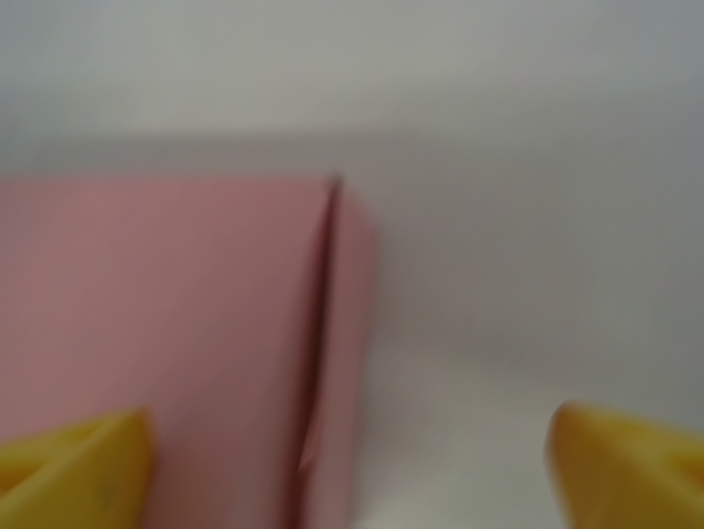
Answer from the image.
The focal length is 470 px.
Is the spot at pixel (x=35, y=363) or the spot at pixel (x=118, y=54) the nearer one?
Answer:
spot at pixel (x=35, y=363)
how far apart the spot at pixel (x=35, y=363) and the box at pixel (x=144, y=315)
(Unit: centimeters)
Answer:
3.3
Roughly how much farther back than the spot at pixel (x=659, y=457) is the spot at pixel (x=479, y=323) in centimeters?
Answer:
7.4
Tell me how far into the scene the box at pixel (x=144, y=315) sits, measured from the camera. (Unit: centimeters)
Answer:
11.9
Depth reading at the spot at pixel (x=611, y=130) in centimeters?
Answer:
14.2
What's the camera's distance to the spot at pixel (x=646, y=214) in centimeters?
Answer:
13.6
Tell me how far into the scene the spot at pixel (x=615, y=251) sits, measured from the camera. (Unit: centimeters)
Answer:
13.6
